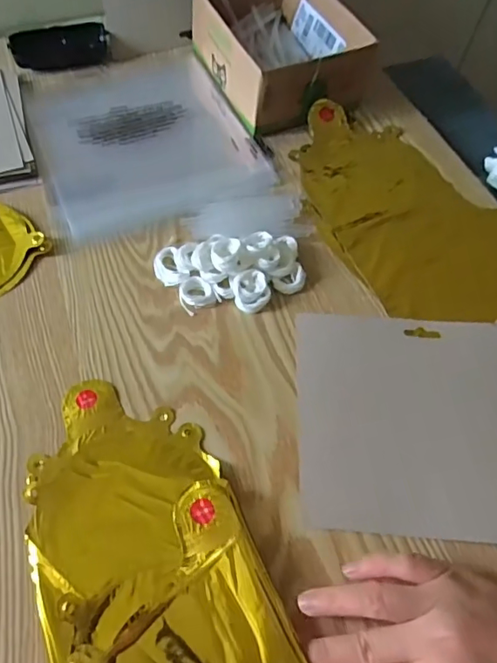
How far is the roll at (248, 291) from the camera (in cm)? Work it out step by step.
Endpoints: (251, 268), (251, 313)
Real span ≈ 3.6 cm
Span in pixels = 313 - 268 = 45 px
Focal length ≈ 520 px
Depth = focal length · real span / span in pixels = 520 · 3.6 / 45 = 41.6 cm
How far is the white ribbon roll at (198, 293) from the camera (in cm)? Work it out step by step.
Endpoints: (180, 303), (212, 287)
Real span ≈ 3.0 cm
Span in pixels = √((212 - 180)² + (303 - 287)²) = 36 px
Depth = focal length · real span / span in pixels = 520 · 3.0 / 36 = 43.3 cm
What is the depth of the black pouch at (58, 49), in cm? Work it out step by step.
Endpoints: (10, 51), (108, 38)
Real span ≈ 11.7 cm
Span in pixels = √((108 - 10)² + (51 - 38)²) = 99 px
Depth = focal length · real span / span in pixels = 520 · 11.7 / 99 = 61.5 cm
